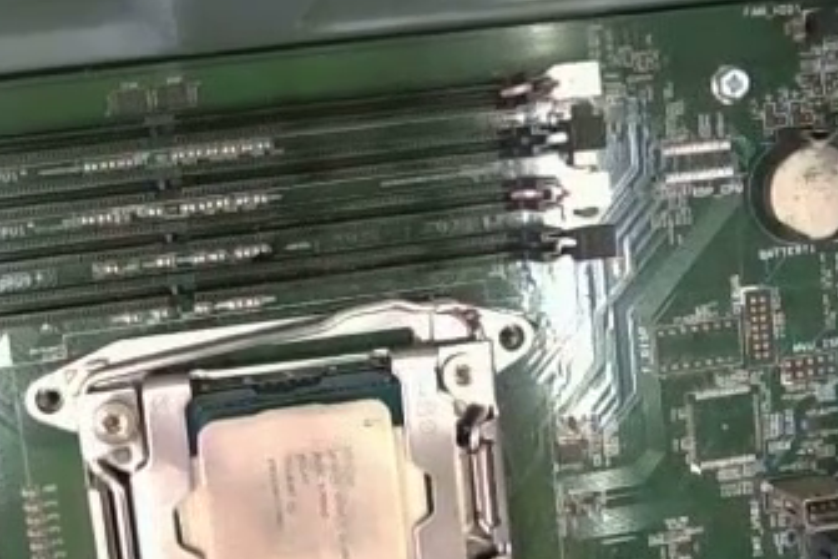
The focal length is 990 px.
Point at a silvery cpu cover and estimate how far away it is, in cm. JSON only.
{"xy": [467, 460], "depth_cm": 20.0}
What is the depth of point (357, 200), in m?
0.198
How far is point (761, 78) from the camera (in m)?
0.207
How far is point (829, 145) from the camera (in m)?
0.203
